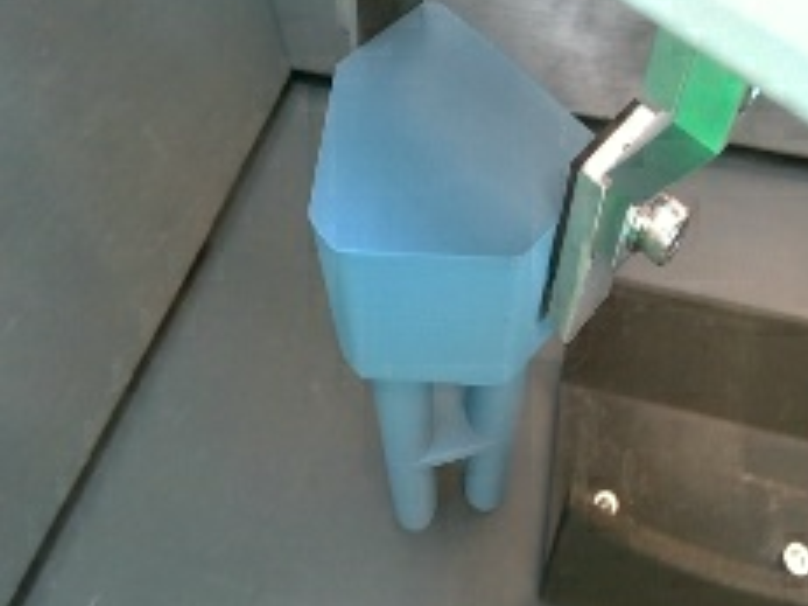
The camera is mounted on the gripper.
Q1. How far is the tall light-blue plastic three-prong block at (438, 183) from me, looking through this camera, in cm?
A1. 14.5cm.

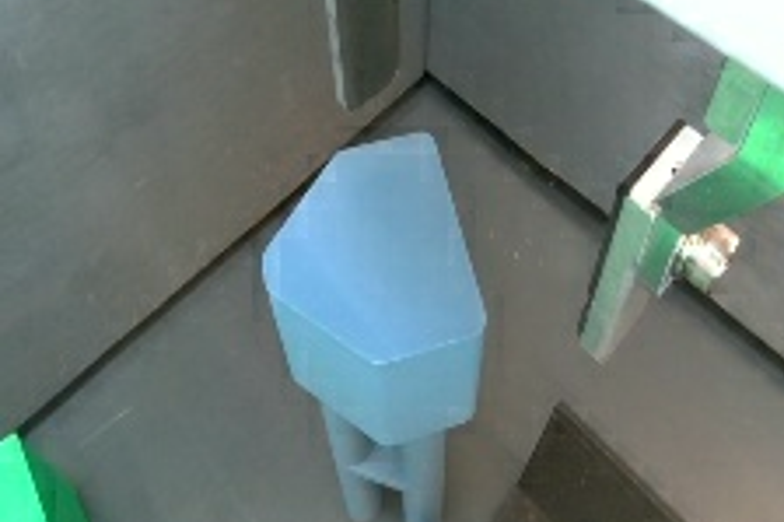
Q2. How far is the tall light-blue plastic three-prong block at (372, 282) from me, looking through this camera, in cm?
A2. 15.8cm.

